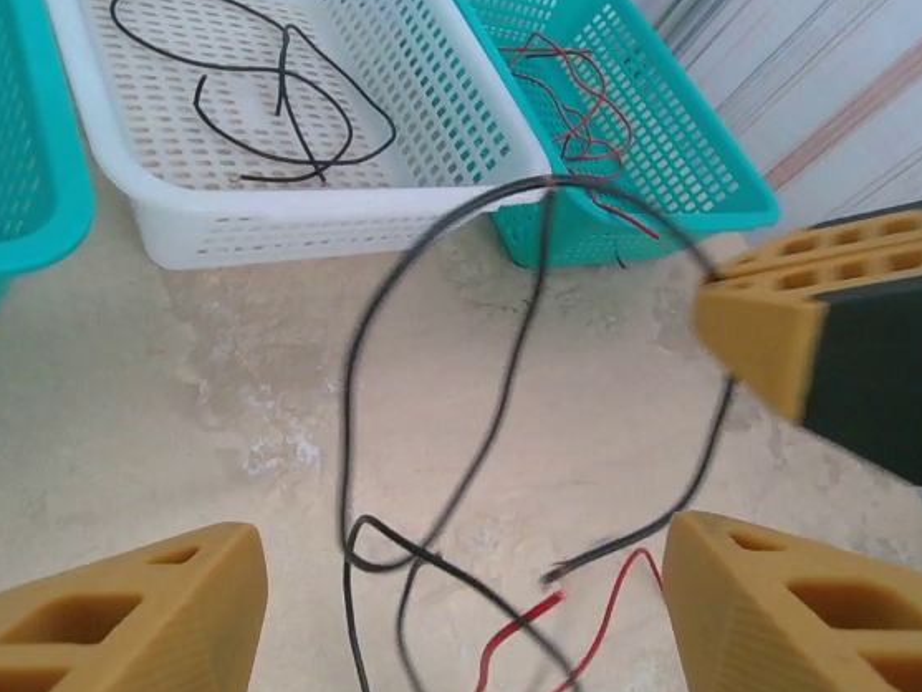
Align with the teal basket located at (x=14, y=206): left or right?
(1) right
(2) left
2

Determine if the end effector, advanced 13 inches along its pointing direction, would still be short of the teal basket located at (x=14, y=206).
(1) Yes
(2) No
2

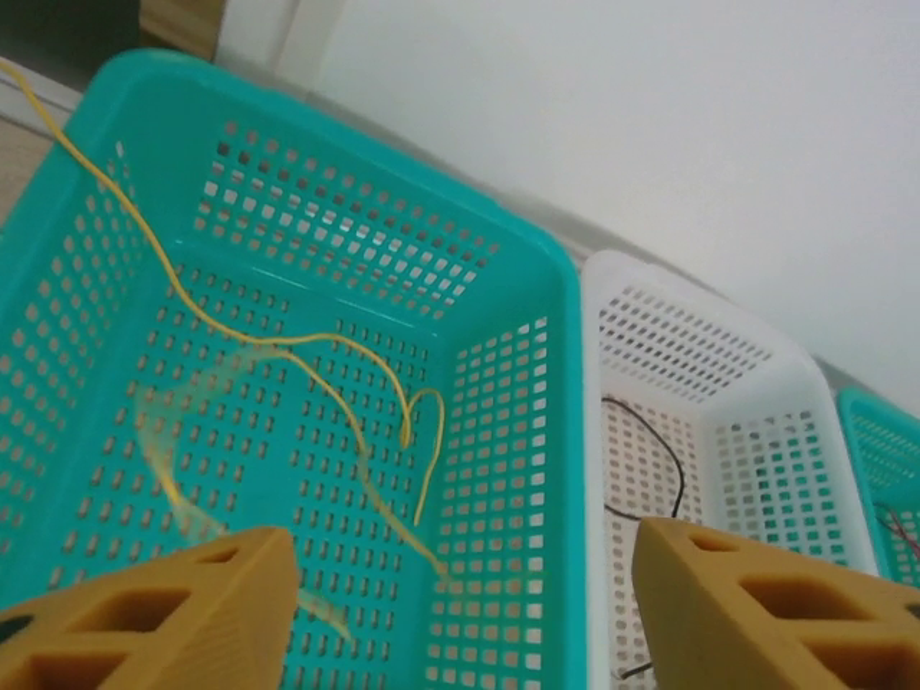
Align with the teal basket located at (x=298, y=226): left or right?
(1) left
(2) right
1

Determine if the end effector, advanced 5 inches along its pointing direction, would still be short of the teal basket located at (x=298, y=226).
(1) No
(2) Yes
2

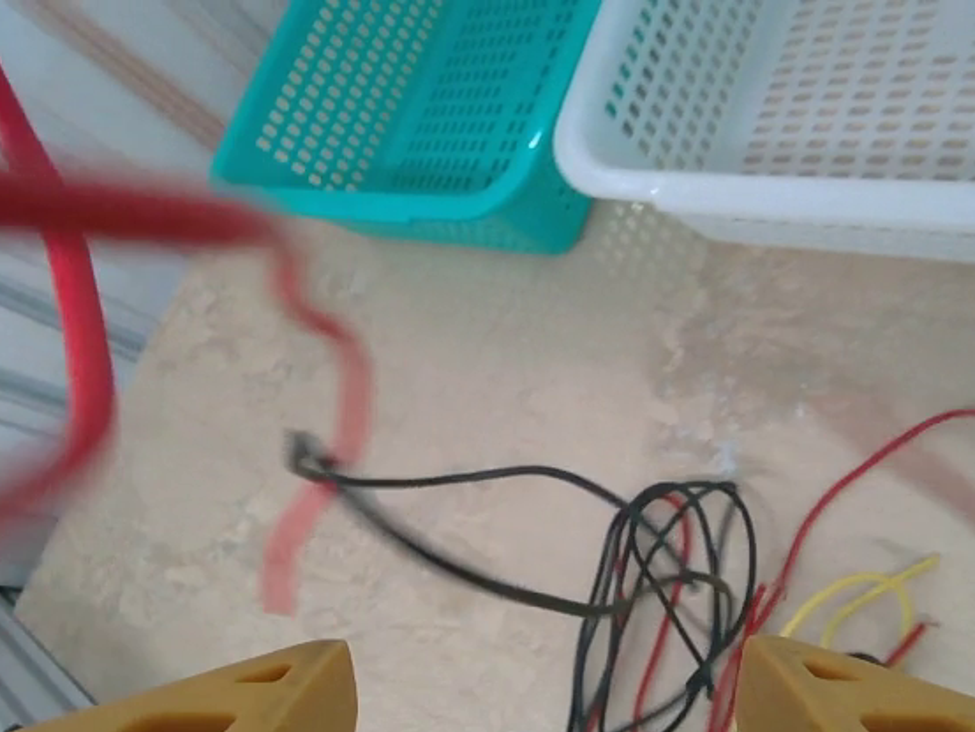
Align with the white basket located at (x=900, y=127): left or right?
(1) left
(2) right
2

Determine if the end effector, advanced 4.8 inches along its pointing direction, would still be short of the white basket.
(1) No
(2) Yes
2

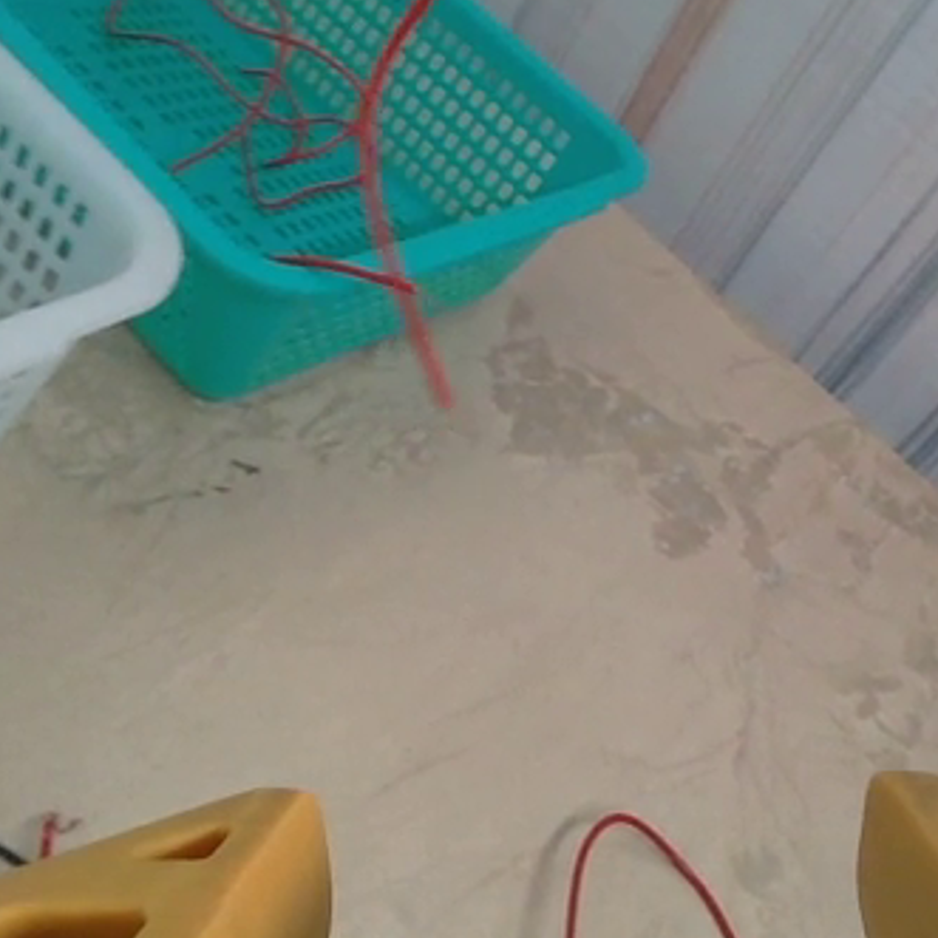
Align with the white basket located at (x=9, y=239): left or right?
(1) right
(2) left
2

Determine if the end effector, advanced 7 inches along its pointing direction, would still be short of the white basket.
(1) No
(2) Yes
2

